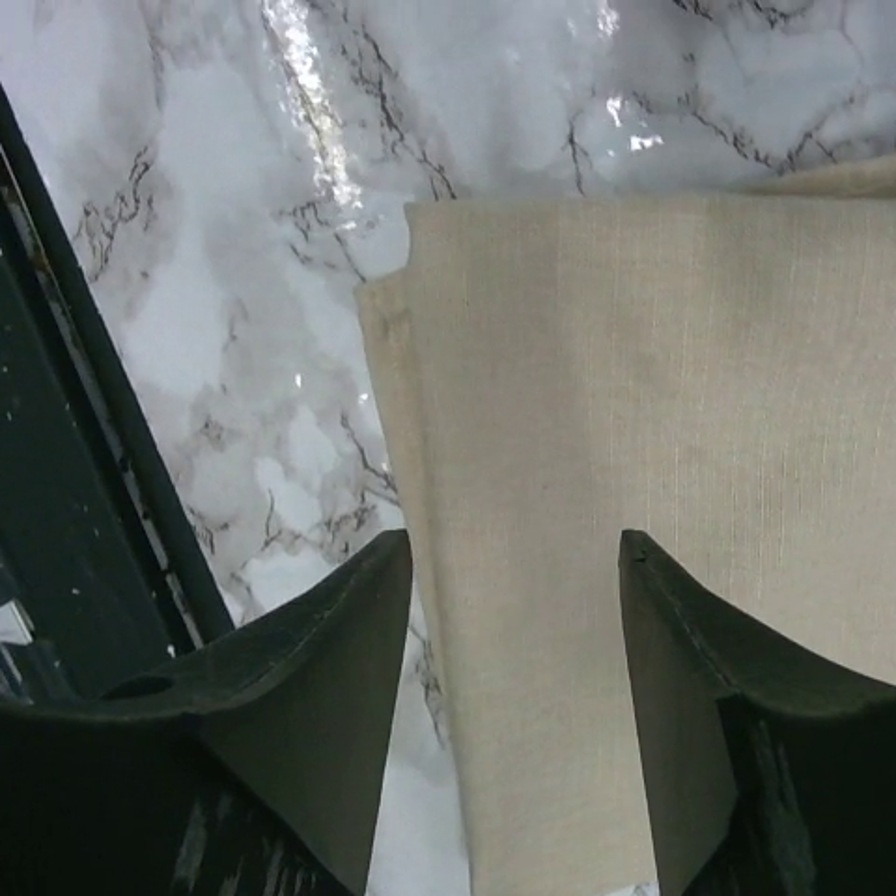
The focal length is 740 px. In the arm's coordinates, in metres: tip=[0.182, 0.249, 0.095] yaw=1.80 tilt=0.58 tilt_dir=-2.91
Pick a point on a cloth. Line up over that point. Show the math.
Cloth: at (859, 402)
Going straight down, the gripper lands at: (522, 447)
Gap right in the picture: about 0.097 m
Gap up in the picture: about 0.014 m
Picture right, in the arm's axes = (cos(yaw), sin(yaw)) = (cos(1.80), sin(1.80)) = (-0.227, 0.974)
Picture up, in the arm's axes = (-sin(yaw), cos(yaw)) = (-0.974, -0.227)
Move = gap right * picture right + gap up * picture up = 0.097 * (-0.227, 0.974) + 0.014 * (-0.974, -0.227) = (-0.036, 0.091) m
Target = tip + move = (0.182, 0.249) + (-0.036, 0.091) = (0.146, 0.340) m
Distance to move = sqrt((-0.036)^2 + 0.091^2) = 0.098 m
Lined up before moving (within 0.02 m)? 0.098 >= 0.02, so no
